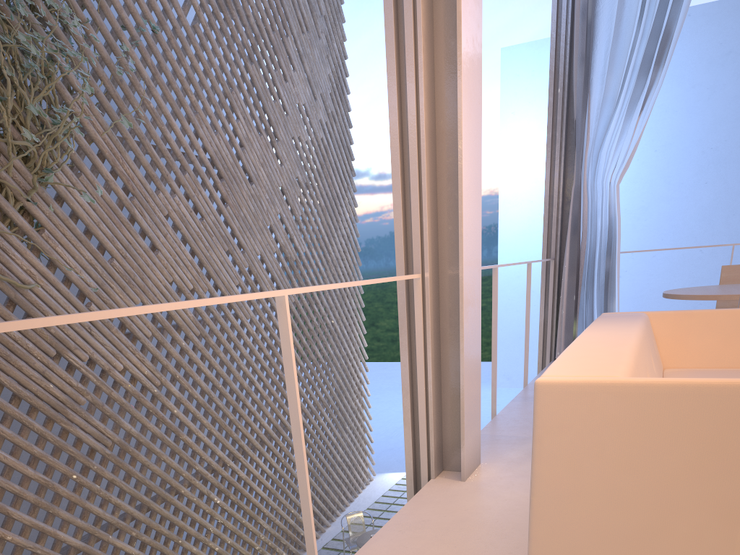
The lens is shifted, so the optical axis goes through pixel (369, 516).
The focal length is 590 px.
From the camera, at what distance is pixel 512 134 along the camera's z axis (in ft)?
26.5

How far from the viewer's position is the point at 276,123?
142 inches

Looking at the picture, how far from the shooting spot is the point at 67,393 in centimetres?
225

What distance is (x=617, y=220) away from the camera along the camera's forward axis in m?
2.74

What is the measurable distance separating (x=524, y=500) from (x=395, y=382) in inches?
372

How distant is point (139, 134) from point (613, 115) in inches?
80.3

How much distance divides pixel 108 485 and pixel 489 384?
26.7 ft

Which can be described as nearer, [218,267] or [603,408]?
[603,408]

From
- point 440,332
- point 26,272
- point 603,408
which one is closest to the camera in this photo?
point 603,408

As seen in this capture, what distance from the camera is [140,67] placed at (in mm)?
2498

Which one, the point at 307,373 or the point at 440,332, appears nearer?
the point at 440,332

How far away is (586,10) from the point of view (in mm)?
2296

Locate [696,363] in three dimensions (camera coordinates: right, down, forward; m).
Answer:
(0.86, -0.40, 1.57)

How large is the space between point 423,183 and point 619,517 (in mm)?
853

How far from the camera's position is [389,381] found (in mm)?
10674

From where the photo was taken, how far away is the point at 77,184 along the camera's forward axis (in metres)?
2.23

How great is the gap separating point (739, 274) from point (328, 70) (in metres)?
3.29

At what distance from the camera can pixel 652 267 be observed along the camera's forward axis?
798 cm

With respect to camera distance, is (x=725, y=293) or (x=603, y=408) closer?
(x=603, y=408)

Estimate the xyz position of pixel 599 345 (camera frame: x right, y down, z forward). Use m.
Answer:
(0.41, -0.30, 1.05)

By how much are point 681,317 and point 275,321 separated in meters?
2.70

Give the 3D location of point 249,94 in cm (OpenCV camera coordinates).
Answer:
(-69, -241, 340)

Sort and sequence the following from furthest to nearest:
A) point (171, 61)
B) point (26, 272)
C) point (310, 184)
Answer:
point (310, 184)
point (171, 61)
point (26, 272)
